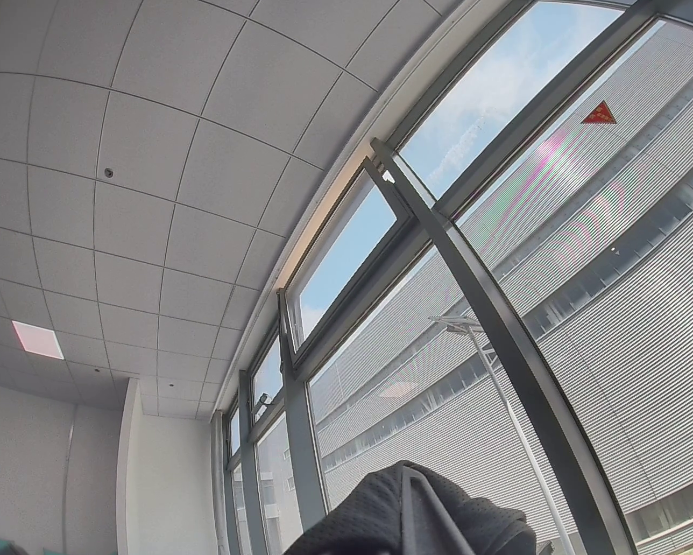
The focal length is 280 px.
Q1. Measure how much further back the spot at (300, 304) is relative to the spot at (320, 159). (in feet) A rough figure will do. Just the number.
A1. 2

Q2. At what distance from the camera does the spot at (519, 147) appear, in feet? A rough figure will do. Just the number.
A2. 3

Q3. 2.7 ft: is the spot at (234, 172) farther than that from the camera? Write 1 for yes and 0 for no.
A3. 1

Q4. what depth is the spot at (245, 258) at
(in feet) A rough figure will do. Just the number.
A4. 7

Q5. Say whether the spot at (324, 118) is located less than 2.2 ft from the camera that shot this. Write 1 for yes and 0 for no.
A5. 0

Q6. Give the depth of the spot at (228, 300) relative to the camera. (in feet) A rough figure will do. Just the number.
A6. 8

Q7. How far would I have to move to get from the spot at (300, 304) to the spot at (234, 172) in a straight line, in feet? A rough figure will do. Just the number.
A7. 4

